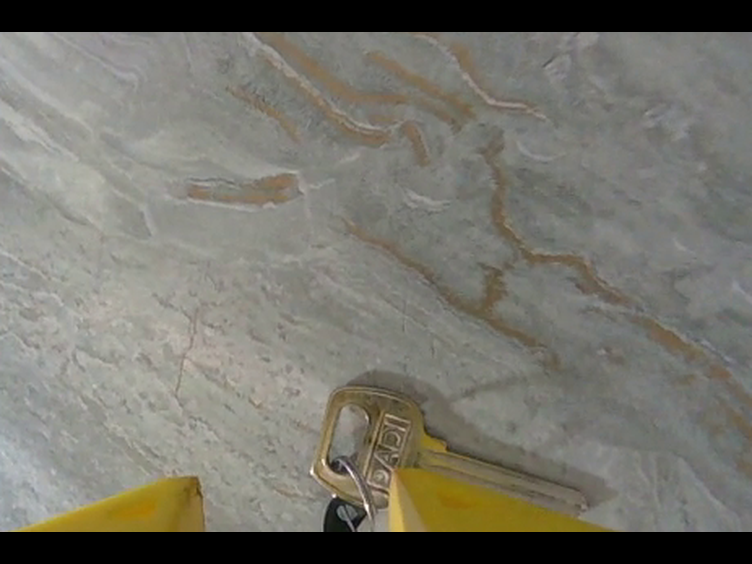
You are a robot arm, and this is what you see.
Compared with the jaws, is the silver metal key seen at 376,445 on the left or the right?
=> right
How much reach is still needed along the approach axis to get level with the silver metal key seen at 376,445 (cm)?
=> ~3.3 cm
